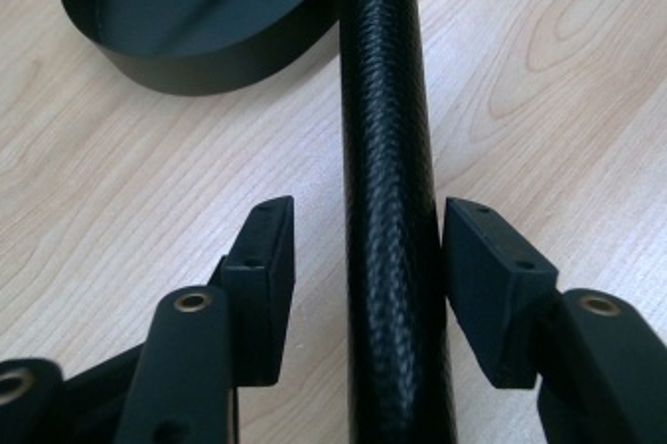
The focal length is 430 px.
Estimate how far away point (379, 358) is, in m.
0.087
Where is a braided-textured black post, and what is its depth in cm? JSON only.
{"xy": [401, 409], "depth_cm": 8.3}
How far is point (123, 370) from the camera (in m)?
0.068
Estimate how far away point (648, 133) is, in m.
0.178
